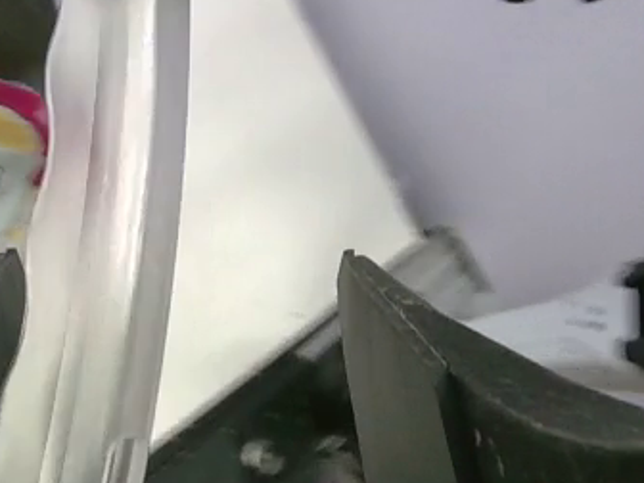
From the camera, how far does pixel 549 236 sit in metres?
0.860

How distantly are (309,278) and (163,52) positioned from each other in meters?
0.650

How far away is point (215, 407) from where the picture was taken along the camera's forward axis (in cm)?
67.0

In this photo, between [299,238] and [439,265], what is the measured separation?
0.219 m

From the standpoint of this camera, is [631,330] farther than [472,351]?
Yes

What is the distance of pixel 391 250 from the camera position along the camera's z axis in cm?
89.2

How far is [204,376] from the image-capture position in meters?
0.669

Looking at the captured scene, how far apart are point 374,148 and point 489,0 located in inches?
8.80

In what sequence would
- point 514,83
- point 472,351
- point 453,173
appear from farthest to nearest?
point 453,173, point 514,83, point 472,351

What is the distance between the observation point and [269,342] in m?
0.730

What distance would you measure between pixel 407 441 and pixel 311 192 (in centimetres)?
71.9

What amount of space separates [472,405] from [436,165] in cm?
82.9

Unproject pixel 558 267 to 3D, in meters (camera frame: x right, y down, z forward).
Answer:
(0.256, 0.026, 0.869)

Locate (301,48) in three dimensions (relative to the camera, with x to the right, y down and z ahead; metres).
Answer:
(-0.024, -0.227, 0.875)

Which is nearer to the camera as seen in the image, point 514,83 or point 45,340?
point 45,340

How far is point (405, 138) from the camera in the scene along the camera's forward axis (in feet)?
2.972

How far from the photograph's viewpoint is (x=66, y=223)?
0.439ft

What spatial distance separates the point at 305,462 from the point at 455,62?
0.444m

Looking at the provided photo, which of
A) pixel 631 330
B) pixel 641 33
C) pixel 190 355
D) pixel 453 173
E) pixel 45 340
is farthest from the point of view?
pixel 453 173

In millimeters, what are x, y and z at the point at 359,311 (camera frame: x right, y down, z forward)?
(6, 12, 138)

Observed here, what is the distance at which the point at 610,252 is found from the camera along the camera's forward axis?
0.829 metres

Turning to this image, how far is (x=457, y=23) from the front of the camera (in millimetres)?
806

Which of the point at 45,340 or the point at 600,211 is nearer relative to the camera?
the point at 45,340
